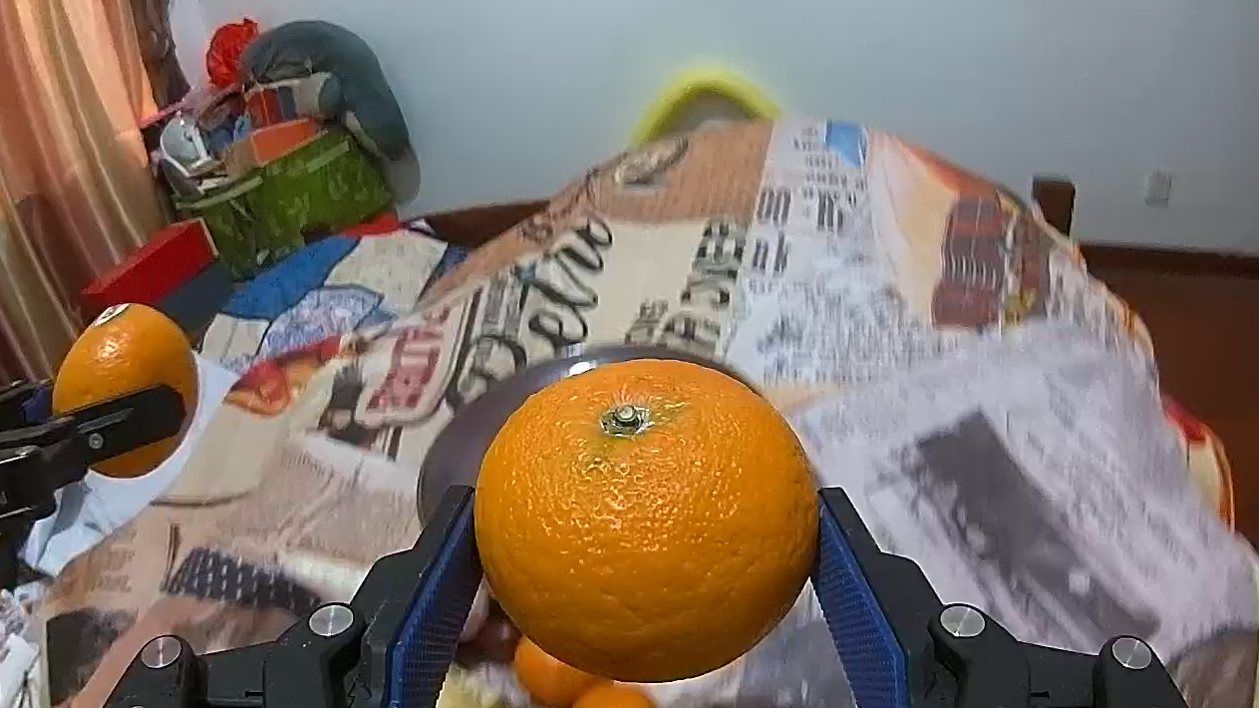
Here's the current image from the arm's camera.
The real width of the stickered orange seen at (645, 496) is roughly 5.9 centimetres.
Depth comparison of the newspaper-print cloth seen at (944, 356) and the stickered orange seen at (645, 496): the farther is the newspaper-print cloth.
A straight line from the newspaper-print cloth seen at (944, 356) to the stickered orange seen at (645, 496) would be 33.8 centimetres long.
